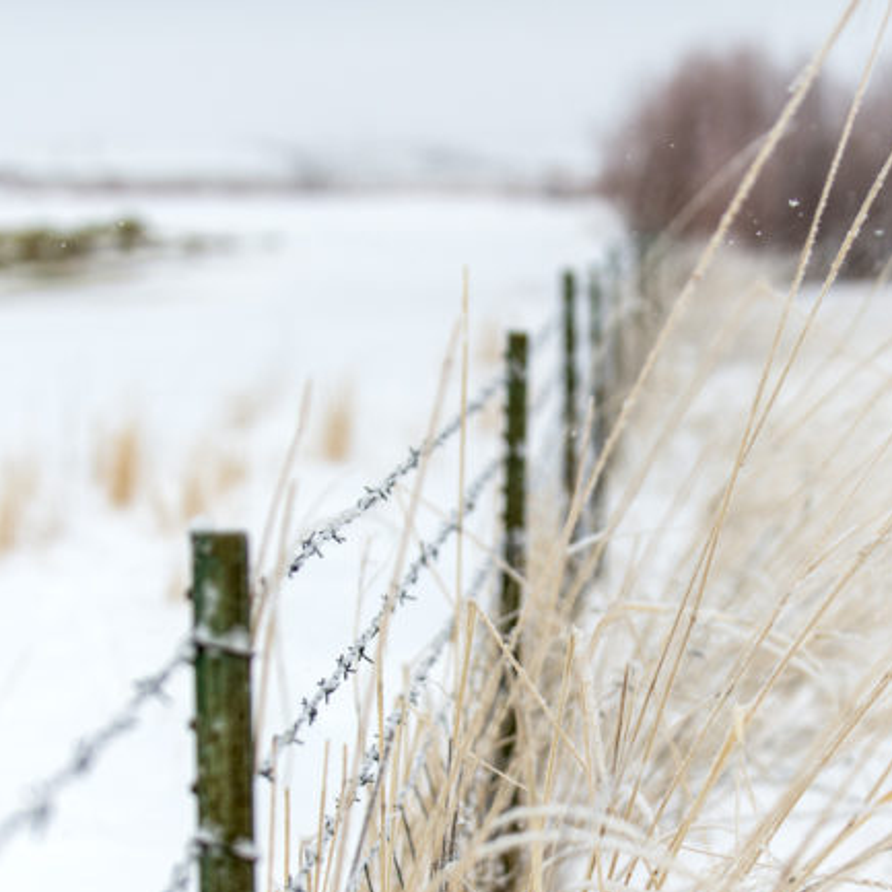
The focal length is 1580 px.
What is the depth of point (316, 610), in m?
2.431
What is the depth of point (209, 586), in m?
1.790
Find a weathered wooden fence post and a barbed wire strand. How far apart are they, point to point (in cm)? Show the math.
Weathered wooden fence post: pixel (511, 592), depth ≈ 323.8 cm
Barbed wire strand: pixel (375, 625), depth ≈ 229.0 cm
Difference in the image plane ≈ 16.9 cm
Depth difference = 323.8 − 229.0 = 94.8 cm
Straight-line distance = √(difference in the image plane² + depth difference²) = √(16.9² + 94.8²) = 96.3 cm
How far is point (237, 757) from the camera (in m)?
1.851
